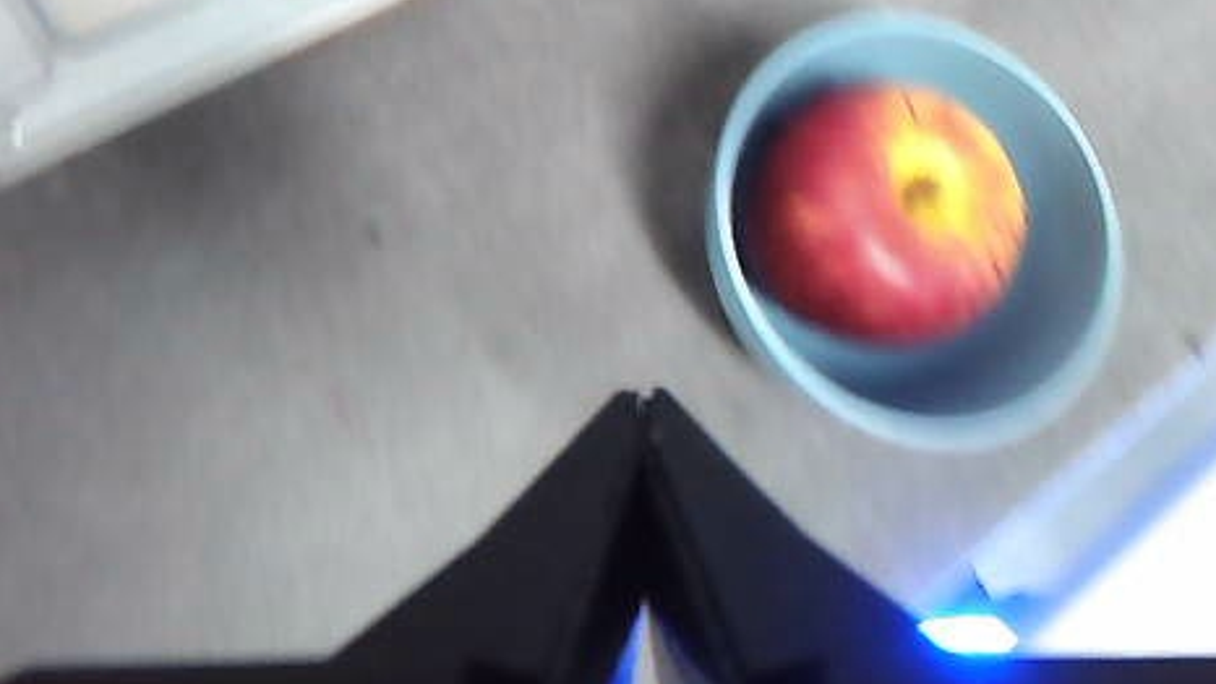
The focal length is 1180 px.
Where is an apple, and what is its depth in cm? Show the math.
Pixel: (885, 228)
Edge pixels: (755, 178), (1023, 245)
Apparent span = sqrt((1023 - 755)**2 + (245 - 178)**2) = 276 px
True span ~ 7.7 cm
Depth = focal length * true span / apparent span = 1180 * 7.7 / 276 = 32.9 cm
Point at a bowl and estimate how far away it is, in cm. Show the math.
Pixel: (977, 390)
Edge pixels: (728, 116), (1108, 344)
Apparent span = sqrt((1108 - 728)**2 + (344 - 116)**2) = 443 px
True span ~ 12.2 cm
Depth = focal length * true span / apparent span = 1180 * 12.2 / 443 = 32.5 cm
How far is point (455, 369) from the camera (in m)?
0.334
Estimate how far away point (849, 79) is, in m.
0.345
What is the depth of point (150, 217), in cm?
32.2
